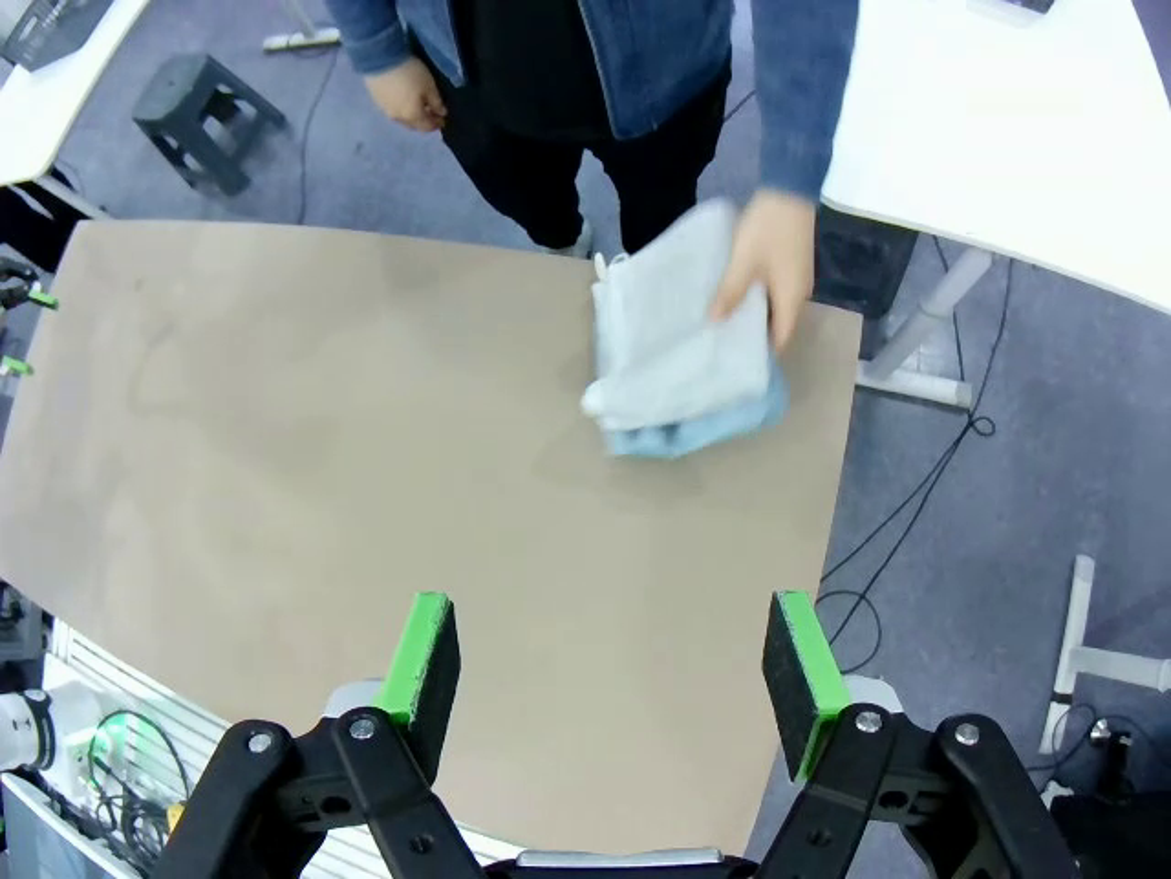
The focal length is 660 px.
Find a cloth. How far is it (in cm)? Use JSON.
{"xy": [685, 383], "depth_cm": 56.1}
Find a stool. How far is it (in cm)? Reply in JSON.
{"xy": [193, 92], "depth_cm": 151.1}
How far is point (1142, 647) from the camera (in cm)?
127.2
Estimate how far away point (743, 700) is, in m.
0.587
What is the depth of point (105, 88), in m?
2.185
